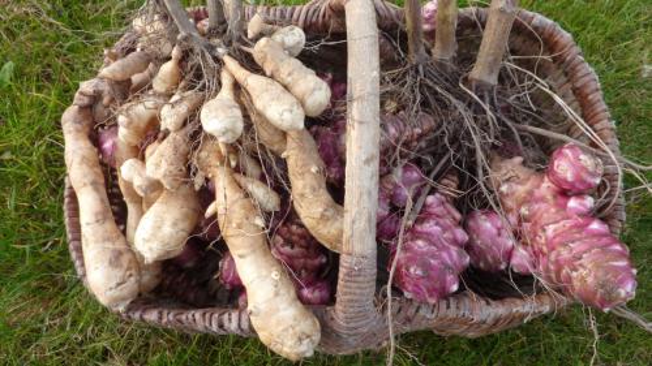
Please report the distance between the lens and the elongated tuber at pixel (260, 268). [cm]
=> 69.2 cm
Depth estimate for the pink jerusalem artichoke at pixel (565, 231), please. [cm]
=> 70.0 cm
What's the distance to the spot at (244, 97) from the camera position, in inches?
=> 28.0 in
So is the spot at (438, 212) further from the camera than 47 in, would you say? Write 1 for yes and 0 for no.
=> 0
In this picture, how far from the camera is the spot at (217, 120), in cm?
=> 66.0 cm
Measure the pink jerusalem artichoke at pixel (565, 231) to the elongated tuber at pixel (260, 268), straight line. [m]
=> 0.226 m
